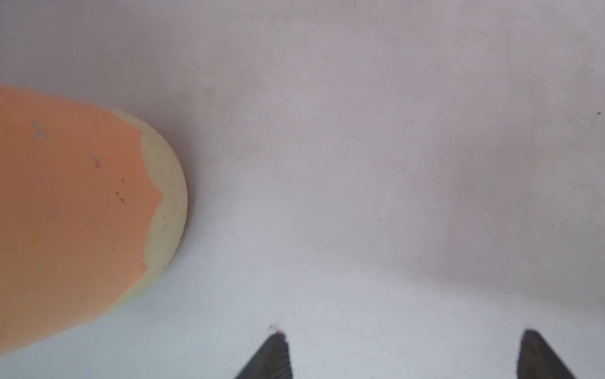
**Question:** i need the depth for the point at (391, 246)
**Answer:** 178 mm

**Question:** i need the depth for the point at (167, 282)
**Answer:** 225 mm

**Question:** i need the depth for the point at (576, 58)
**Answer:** 143 mm

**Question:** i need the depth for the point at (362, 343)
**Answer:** 184 mm

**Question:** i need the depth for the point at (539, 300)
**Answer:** 153 mm

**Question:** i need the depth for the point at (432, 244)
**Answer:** 171 mm

